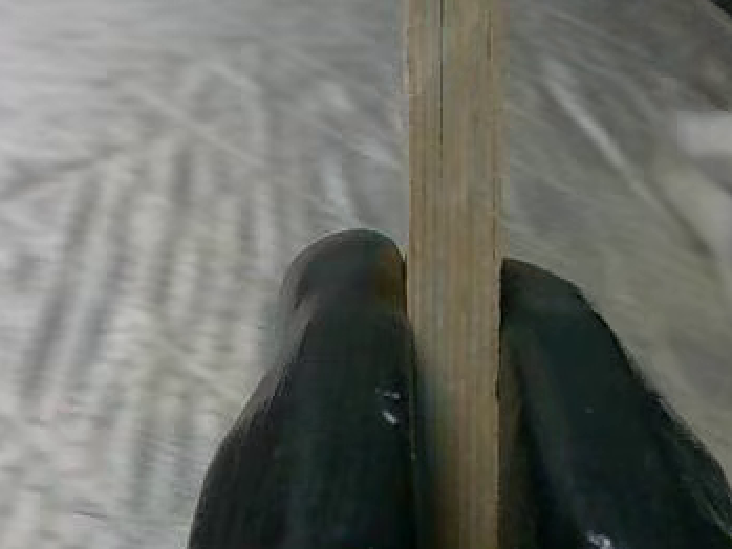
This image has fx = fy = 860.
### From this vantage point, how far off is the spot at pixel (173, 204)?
65.2 cm

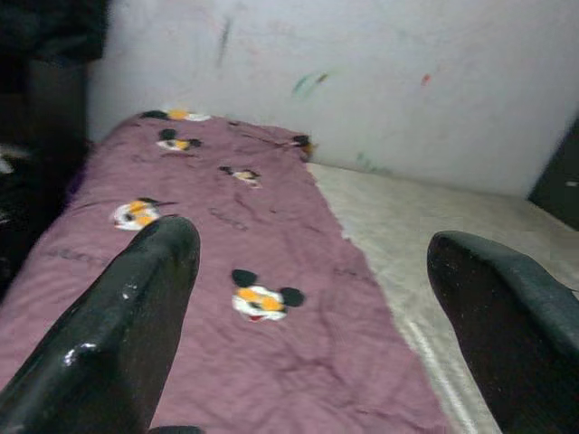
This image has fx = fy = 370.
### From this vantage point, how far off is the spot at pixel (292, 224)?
89.3 cm

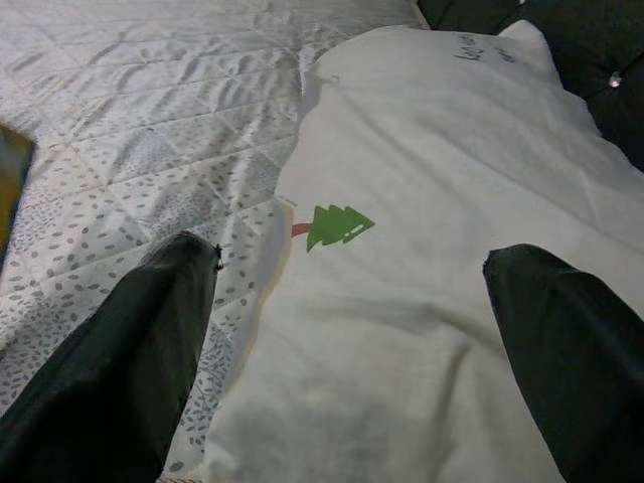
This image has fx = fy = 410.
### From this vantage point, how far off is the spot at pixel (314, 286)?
24.8 cm

